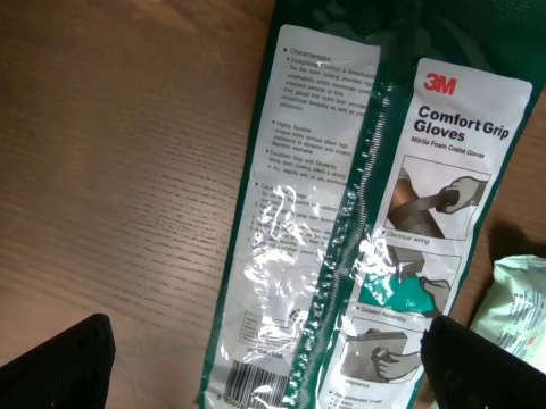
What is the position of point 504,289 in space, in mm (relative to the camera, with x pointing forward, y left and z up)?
(207, -129, -47)

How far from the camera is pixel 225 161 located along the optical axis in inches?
8.10

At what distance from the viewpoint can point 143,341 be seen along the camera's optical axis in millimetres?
240

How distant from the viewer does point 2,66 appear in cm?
19.4

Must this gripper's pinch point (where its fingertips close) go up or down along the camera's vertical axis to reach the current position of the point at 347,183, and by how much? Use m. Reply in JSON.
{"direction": "up", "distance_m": 0.045}

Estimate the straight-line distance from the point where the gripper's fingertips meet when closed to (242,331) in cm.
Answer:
13.3

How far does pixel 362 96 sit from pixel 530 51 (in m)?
0.083

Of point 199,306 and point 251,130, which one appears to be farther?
point 199,306

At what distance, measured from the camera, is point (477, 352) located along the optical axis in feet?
0.235

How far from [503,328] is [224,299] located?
15.8 centimetres

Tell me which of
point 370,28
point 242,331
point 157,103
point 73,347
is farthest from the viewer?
point 242,331

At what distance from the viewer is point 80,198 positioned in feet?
0.701

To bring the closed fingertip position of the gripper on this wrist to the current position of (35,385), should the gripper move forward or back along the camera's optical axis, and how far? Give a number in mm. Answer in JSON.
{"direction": "back", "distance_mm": 29}

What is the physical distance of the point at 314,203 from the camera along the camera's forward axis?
19.5cm

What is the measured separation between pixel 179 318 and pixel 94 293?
0.182ft

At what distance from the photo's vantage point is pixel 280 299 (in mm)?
212

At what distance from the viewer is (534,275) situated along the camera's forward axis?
0.659 ft

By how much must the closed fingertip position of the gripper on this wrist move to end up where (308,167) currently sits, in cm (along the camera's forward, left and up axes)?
(9.6, -2.1, 5.3)

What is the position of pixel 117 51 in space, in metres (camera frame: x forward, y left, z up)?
(0.191, 0.081, 0.080)

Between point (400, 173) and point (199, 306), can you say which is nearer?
point (400, 173)

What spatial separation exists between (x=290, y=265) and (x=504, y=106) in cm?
13.5

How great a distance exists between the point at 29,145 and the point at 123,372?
15.8 cm

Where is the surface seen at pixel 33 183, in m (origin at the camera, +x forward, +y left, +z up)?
(0.212, 0.140, 0.012)

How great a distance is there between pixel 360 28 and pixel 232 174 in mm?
98

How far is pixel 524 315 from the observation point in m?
0.202

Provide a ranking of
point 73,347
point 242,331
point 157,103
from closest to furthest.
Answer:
1. point 73,347
2. point 157,103
3. point 242,331
